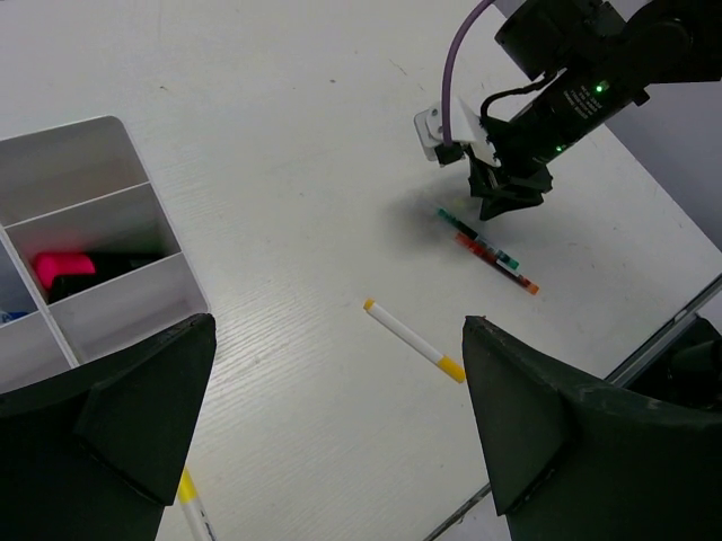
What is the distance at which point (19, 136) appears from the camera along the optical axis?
0.280 m

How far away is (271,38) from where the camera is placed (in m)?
0.575

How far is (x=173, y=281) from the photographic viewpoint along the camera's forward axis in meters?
0.351

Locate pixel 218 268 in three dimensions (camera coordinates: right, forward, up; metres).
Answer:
(-0.128, 0.422, 0.006)

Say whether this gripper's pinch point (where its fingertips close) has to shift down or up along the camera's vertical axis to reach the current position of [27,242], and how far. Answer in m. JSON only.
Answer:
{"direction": "up", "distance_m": 0.038}

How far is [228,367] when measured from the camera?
38.6 cm

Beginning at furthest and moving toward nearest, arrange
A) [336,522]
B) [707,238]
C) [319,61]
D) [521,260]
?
1. [707,238]
2. [319,61]
3. [521,260]
4. [336,522]

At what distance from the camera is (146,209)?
33.7 cm

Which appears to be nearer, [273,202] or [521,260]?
[273,202]

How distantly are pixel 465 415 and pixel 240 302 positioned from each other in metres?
0.240

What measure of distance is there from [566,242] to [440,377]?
26.4 centimetres

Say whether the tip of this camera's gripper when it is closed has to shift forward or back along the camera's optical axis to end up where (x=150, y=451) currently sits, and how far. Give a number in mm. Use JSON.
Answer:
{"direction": "back", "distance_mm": 46}

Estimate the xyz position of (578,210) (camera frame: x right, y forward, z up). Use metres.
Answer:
(0.303, 0.590, 0.087)

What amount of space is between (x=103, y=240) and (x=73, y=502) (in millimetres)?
308

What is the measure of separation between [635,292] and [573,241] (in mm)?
100

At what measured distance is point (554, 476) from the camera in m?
0.081

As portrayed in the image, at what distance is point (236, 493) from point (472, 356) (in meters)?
0.287

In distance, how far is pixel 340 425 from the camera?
39.0 cm

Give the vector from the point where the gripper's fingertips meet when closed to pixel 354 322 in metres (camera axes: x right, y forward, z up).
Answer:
(0.008, 0.286, -0.030)

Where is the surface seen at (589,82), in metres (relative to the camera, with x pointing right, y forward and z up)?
(0.191, 0.353, 0.155)

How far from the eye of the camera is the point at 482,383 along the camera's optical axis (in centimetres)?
12.6

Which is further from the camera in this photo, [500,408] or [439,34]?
[439,34]

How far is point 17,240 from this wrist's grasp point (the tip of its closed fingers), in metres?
0.255

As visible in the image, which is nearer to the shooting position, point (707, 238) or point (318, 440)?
point (318, 440)

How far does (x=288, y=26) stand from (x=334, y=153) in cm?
21.9

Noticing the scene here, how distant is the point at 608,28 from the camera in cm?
34.6

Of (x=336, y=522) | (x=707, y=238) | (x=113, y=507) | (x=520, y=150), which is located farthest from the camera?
(x=707, y=238)
